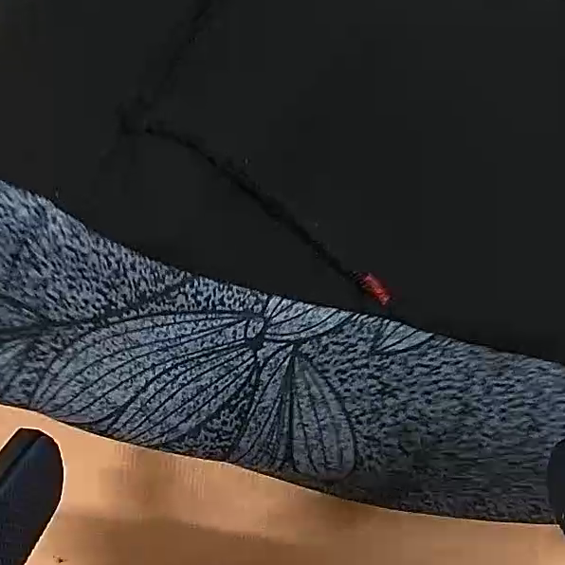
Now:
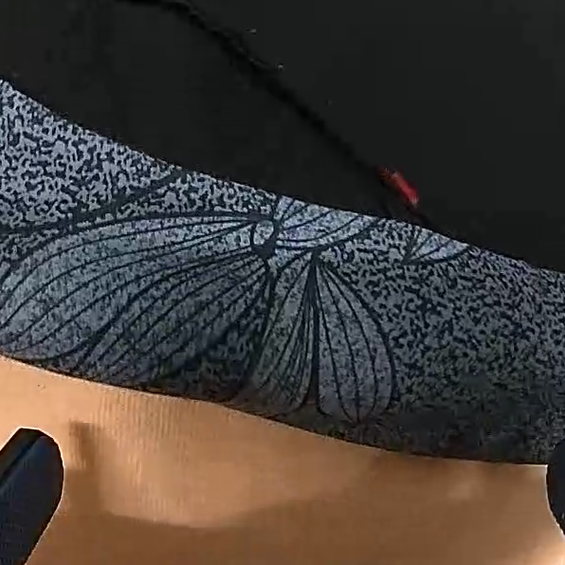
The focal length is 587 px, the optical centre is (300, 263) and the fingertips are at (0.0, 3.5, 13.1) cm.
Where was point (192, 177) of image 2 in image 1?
[199, 282]
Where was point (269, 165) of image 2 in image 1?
[266, 271]
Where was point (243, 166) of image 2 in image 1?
[244, 271]
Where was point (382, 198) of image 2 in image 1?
[359, 298]
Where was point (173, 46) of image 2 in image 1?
[189, 174]
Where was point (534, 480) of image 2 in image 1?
[502, 531]
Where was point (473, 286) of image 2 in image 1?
[429, 372]
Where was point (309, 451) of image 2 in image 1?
[298, 500]
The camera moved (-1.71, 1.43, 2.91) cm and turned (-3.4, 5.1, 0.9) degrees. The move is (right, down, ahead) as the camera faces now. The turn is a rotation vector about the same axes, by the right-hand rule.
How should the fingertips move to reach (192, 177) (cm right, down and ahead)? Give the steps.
Match in image 1: (199, 282)
Lens distortion: small
With the camera's turn undone = (199, 282) rotated by (3.4, -5.1, -0.9) degrees = (144, 249)
Shift in y = 249 - 177 = 72 px
Pixels from centre = 249 - 263 = -14 px
Depth = (focal length · move down - pixels from centre · move ahead) / shift = (587 · 1.43 - (-14) · 2.91) / 72 = (839.41 - (-40.74)) / 72 = 880.15 / 72 = 12.2 cm
Right of the camera = (x - centre x) · depth / focal length = (192 - 300) · 12.2 / 587 = -2.2 cm
Down from the camera = (y - centre y) · depth / focal length = (177 - 263) · 12.2 / 587 = -1.8 cm
Offset = (right, down, depth) - fingertips = (-2.2, -1.8, 12.2) - (0.0, 3.5, 13.1) = (-2.2, -5.3, -0.9) cm
Between the fingers? no
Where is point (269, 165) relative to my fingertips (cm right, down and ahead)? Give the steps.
Match in image 1: (266, 271)
Lens distortion: small
With the camera's turn undone = (266, 271) rotated by (3.4, -5.1, -0.9) degrees = (213, 237)
Shift in y = 237 - 165 = 72 px
Pixels from centre = 237 - 263 = -26 px
Depth = (focal length · move down - pixels from centre · move ahead) / shift = (587 · 1.43 - (-26) · 2.91) / 72 = (839.41 - (-75.66)) / 72 = 915.07 / 72 = 12.7 cm
Right of the camera = (x - centre x) · depth / focal length = (269 - 300) · 12.7 / 587 = -0.7 cm
Down from the camera = (y - centre y) · depth / focal length = (165 - 263) · 12.7 / 587 = -2.1 cm
Offset = (right, down, depth) - fingertips = (-0.7, -2.1, 12.7) - (0.0, 3.5, 13.1) = (-0.7, -5.6, -0.4) cm
Between the fingers? no
